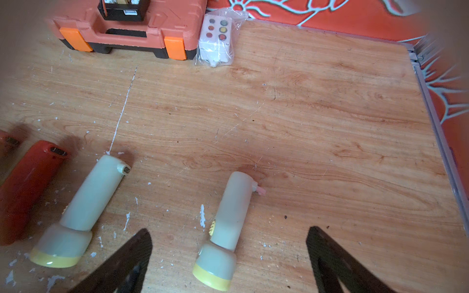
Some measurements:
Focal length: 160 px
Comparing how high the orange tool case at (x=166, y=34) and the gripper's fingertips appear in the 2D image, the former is higher.
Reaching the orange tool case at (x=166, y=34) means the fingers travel 12 cm left, 12 cm up and 28 cm forward.
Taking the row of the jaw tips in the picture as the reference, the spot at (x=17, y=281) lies below it.
